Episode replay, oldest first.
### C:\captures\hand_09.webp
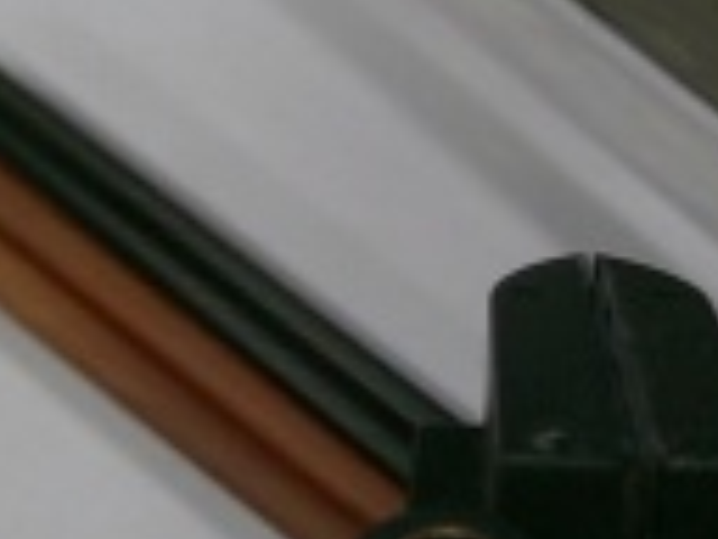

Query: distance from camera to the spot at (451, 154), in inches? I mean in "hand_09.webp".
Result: 7 inches.
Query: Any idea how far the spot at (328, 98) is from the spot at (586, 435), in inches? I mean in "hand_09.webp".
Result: 4 inches.
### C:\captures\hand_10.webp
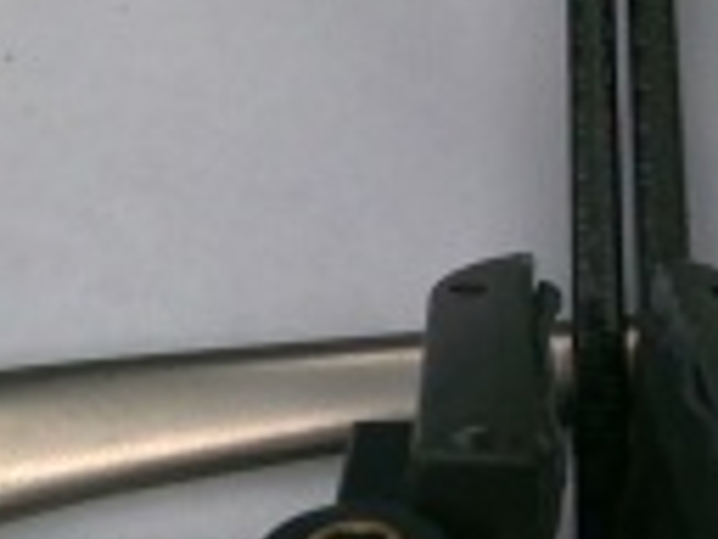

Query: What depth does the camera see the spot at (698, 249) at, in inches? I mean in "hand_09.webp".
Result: 6 inches.
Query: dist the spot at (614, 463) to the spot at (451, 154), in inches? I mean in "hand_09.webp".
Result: 4 inches.
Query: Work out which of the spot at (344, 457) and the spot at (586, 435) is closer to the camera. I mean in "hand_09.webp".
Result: The spot at (586, 435).
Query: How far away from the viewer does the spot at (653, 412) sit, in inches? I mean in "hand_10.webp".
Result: 3 inches.
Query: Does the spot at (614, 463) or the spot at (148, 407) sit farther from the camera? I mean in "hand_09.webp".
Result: The spot at (148, 407).
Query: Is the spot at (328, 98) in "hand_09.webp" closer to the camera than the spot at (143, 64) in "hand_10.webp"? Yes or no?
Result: No.
